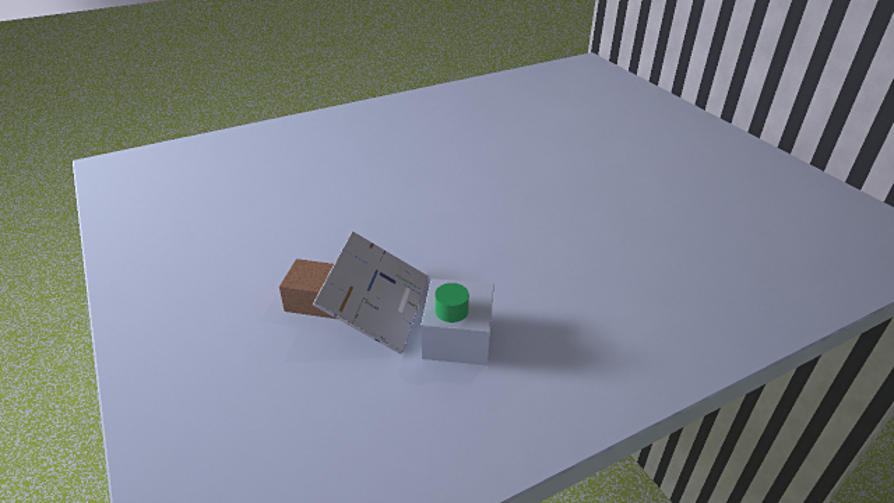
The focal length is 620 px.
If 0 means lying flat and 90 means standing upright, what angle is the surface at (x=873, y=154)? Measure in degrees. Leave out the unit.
90
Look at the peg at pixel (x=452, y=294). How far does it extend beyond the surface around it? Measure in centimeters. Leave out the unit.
2
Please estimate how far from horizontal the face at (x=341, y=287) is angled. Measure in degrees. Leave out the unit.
31
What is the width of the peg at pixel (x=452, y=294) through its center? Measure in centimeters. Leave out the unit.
3
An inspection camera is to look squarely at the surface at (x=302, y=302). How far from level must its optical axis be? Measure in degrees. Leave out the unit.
0
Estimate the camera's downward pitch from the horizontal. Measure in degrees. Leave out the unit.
38
